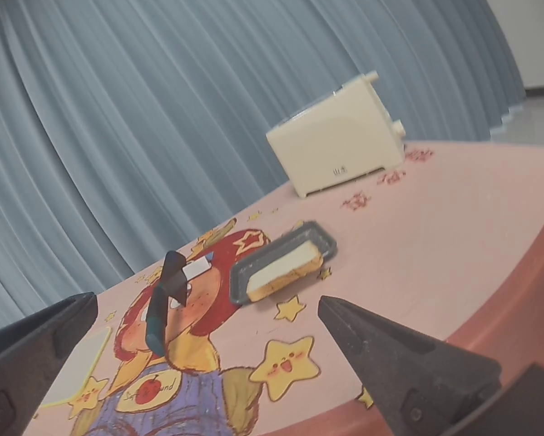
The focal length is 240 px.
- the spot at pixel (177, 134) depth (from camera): 100.9 cm
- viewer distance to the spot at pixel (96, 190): 97.6 cm
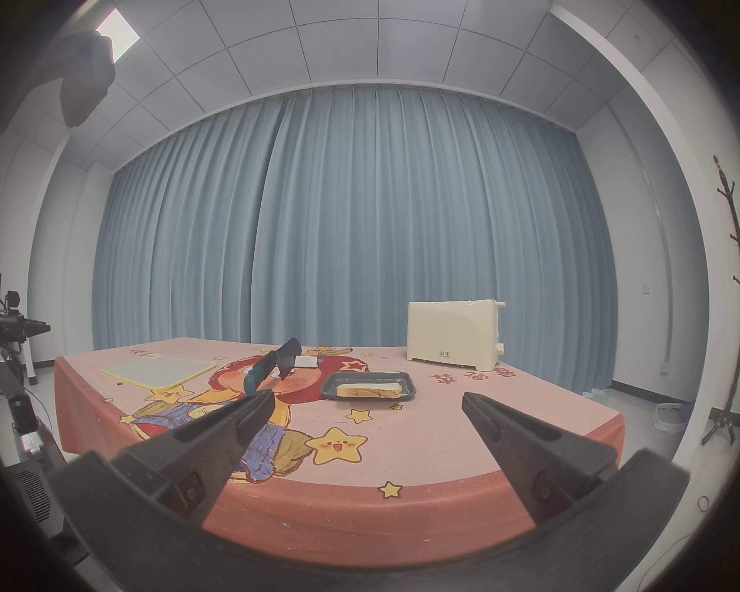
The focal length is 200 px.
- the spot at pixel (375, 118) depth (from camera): 125.3 cm
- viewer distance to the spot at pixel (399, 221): 122.0 cm
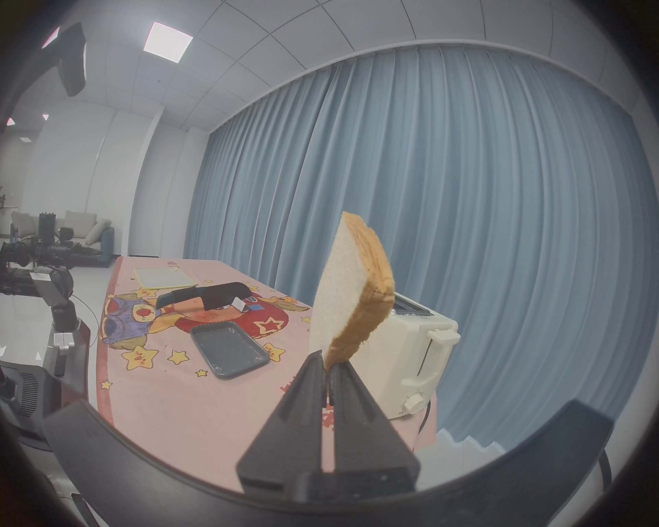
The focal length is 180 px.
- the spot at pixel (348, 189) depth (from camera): 109.9 cm
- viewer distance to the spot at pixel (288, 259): 133.2 cm
